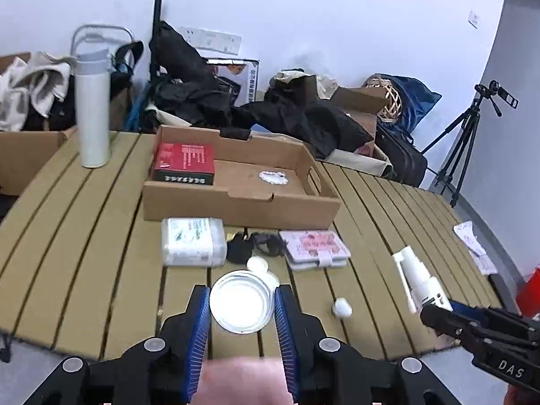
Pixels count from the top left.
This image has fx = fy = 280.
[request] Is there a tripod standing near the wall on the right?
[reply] Yes, a black one.
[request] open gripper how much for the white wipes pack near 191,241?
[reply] I'd put it at 81 millimetres.
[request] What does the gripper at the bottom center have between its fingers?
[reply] It has a round, white-topped object between its two blue-edged fingers.
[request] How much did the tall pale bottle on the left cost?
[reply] Can't tell from the photo.
